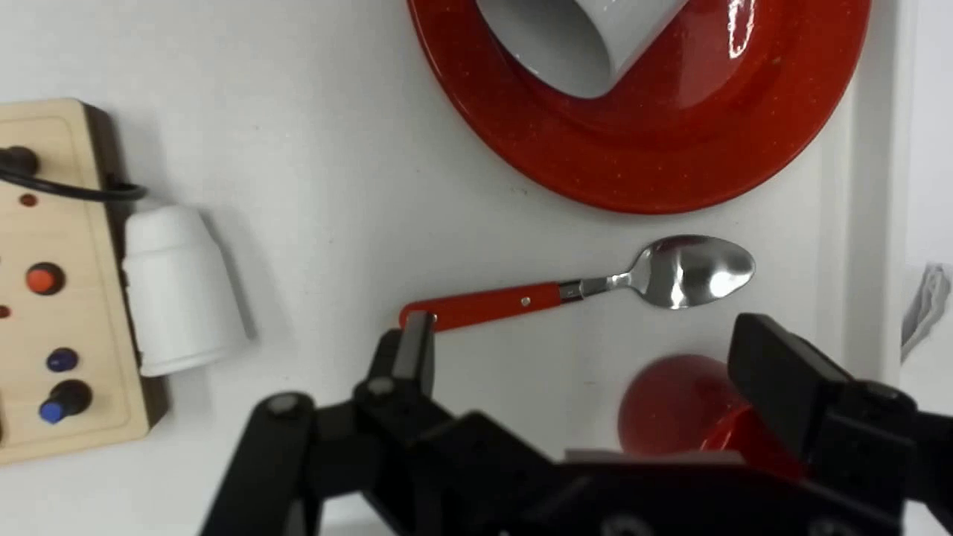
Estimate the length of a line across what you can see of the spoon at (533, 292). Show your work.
Real size ≈ 20.6 cm
Edge pixels: (400, 312), (754, 261)
Apparent size = √((754 - 400)² + (312 - 261)²) = 358 px
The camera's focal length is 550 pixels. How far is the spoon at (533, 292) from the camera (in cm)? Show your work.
Depth = focal length × real size / apparent size = 550 × 20.6 / 358 = 31.6 cm
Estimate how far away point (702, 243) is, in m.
0.310
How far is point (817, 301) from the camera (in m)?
0.331
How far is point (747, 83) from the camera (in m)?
0.299
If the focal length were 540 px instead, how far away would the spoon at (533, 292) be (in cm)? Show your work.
Depth = focal length × real size / apparent size = 540 × 20.6 / 358 = 31.1 cm
